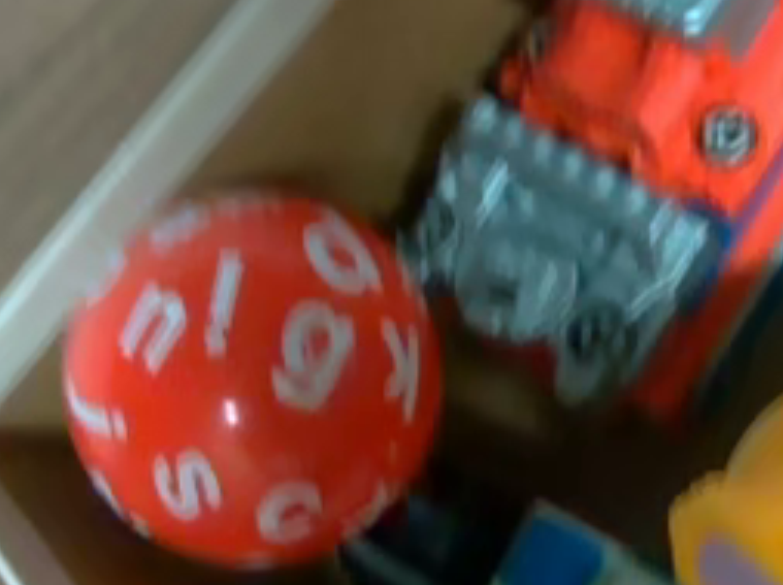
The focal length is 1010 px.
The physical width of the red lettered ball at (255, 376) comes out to six centimetres.
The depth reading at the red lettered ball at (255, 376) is fifteen centimetres.
